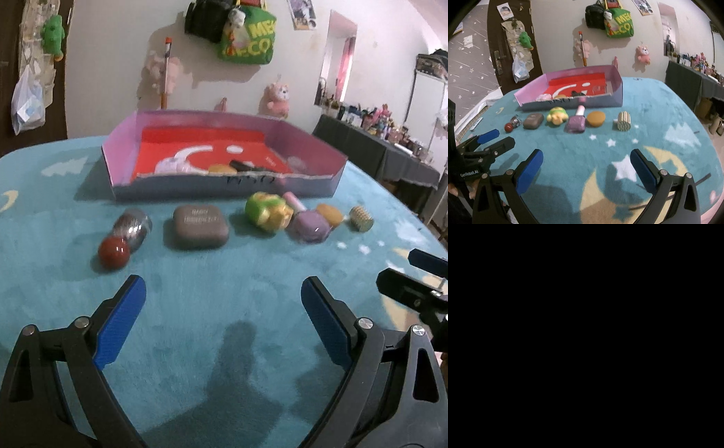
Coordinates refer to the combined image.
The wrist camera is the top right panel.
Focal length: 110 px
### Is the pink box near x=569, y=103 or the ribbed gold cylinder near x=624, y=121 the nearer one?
the ribbed gold cylinder

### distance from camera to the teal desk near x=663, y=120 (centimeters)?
18.9 centimetres

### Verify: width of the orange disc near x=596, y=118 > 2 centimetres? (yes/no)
yes

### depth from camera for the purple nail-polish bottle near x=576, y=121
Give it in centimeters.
20.2 centimetres

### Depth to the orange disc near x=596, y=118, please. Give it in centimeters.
20.7 centimetres

